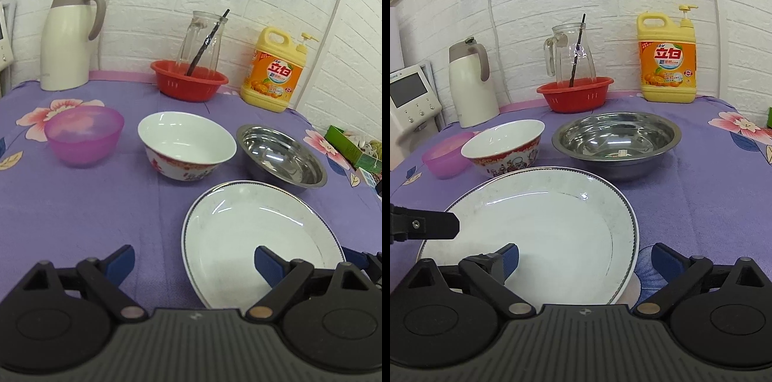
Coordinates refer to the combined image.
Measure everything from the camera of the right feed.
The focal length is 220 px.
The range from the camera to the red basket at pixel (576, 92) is 430mm.
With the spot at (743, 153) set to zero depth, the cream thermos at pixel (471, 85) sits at 251mm.
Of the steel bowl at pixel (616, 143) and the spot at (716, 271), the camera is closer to the spot at (716, 271).
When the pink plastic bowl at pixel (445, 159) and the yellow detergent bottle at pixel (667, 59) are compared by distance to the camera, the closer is the pink plastic bowl.
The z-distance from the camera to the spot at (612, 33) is 488mm.
